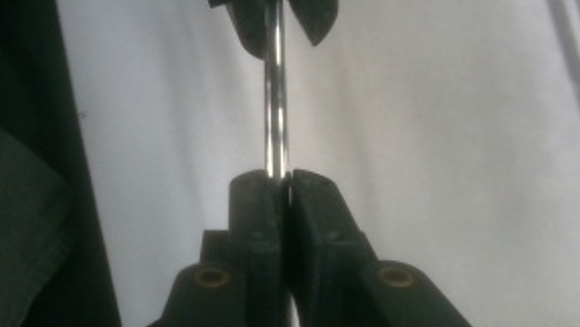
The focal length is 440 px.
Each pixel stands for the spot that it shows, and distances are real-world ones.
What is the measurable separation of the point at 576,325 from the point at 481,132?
0.093 meters

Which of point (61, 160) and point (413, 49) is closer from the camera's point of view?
point (413, 49)

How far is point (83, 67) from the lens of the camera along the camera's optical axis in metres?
0.181

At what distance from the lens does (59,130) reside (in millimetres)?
226

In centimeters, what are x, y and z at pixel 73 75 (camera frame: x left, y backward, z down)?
(9.3, -18.0, -3.8)

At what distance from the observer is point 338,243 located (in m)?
0.074

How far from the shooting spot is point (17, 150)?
0.726 feet

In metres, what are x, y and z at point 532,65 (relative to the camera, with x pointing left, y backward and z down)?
(-0.109, -0.214, -0.044)

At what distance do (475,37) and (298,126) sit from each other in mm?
92

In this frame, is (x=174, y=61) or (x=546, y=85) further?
(x=546, y=85)

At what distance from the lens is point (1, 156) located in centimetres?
21.8

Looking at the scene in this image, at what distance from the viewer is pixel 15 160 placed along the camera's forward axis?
0.723 feet

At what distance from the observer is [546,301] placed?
0.664 feet

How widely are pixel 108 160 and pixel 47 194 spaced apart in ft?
0.232

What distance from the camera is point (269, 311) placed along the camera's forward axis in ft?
0.243

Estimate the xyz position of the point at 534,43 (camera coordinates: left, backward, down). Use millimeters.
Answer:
(-110, -215, -55)

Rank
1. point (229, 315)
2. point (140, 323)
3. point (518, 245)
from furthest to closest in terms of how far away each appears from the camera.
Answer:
1. point (518, 245)
2. point (140, 323)
3. point (229, 315)

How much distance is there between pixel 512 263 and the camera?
0.202 m

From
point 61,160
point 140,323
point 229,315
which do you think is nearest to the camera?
point 229,315

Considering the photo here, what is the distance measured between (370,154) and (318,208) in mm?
117

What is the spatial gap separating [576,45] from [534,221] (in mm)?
84
